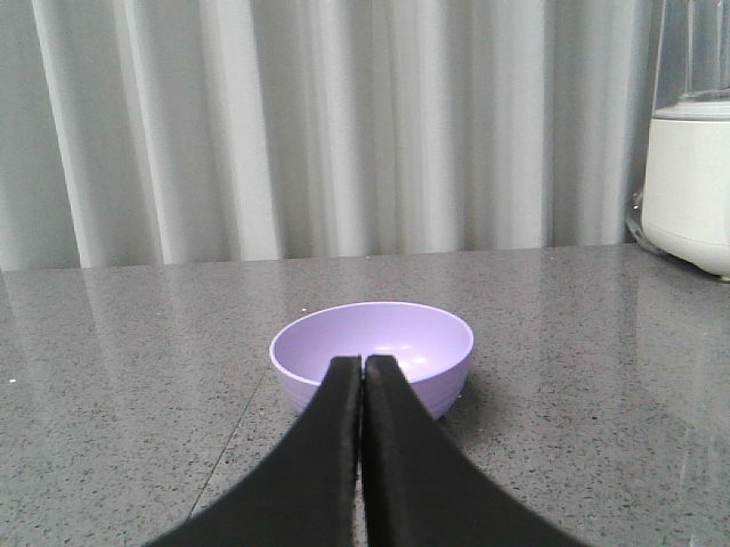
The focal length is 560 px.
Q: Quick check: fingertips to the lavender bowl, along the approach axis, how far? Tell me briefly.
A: About 26.2 cm, forward only.
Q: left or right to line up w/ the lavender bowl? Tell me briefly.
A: Right, no doubt.
